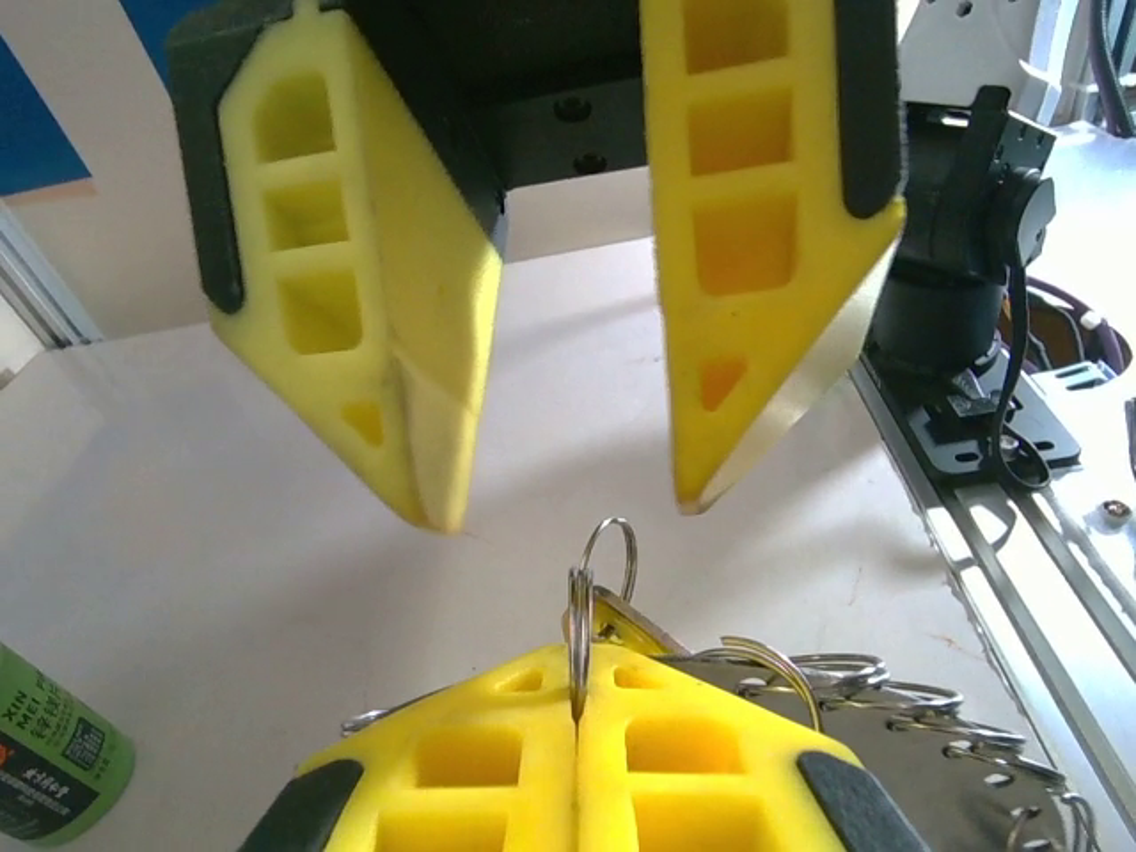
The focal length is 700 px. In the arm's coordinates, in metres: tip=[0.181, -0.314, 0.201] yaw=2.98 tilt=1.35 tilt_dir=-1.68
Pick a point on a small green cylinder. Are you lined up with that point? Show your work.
Small green cylinder: pixel (43, 764)
Where the gripper would land if lowered straight down: below the picture
Gap right in the picture: about -0.246 m
Gap up in the picture: about 0.076 m
Picture right, in the arm's axes = (cos(yaw), sin(yaw)) = (cos(2.98), sin(2.98)) = (-0.987, 0.161)
Picture up, in the arm's axes = (-sin(yaw), cos(yaw)) = (-0.161, -0.987)
Move = gap right * picture right + gap up * picture up = -0.246 * (-0.987, 0.161) + 0.076 * (-0.161, -0.987) = (0.231, -0.115) m
Target = tip + move = (0.181, -0.314) + (0.231, -0.115) = (0.412, -0.429) m
Length of the move = sqrt(0.231^2 + (-0.115)^2) = 0.258 m
Lined up (within 0.02 m)? 0.258 >= 0.02, so no
